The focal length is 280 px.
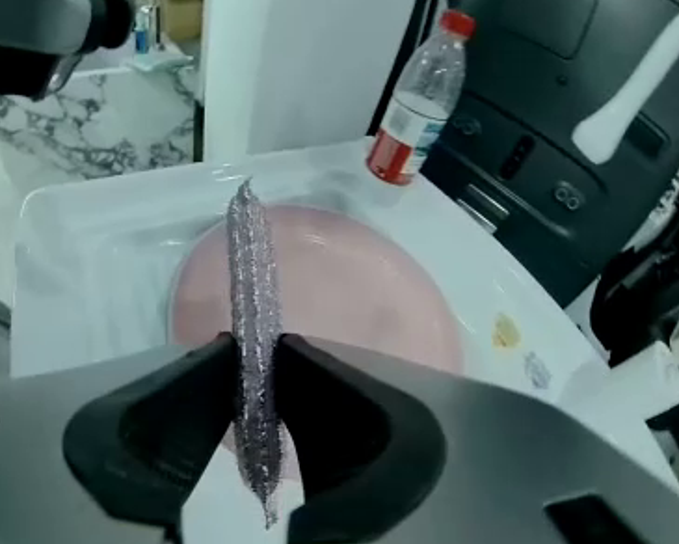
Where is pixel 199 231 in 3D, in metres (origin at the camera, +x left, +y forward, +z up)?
(0.137, 0.253, 0.036)

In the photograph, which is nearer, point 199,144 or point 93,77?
point 93,77

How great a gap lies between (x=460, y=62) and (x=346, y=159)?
199mm

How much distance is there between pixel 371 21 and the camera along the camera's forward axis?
29.4 cm

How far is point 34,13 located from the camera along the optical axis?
0.093ft

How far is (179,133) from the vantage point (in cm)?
51.8

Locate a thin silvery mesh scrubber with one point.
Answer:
(250, 261)

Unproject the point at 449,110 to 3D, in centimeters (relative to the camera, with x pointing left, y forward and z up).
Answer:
(-12.3, 26.4, 15.8)

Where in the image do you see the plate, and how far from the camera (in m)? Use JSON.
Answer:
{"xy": [374, 299], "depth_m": 0.296}

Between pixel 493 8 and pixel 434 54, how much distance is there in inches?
13.39

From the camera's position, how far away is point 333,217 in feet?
1.03

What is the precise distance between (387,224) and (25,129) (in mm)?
684

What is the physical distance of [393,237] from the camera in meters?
0.34

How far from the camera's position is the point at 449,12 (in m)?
0.20

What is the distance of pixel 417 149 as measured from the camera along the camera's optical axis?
0.976 feet

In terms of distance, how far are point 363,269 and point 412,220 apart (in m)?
0.10

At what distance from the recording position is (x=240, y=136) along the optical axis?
0.35 meters

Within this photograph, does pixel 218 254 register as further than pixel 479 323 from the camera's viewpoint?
No

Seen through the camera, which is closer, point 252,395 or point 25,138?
point 252,395
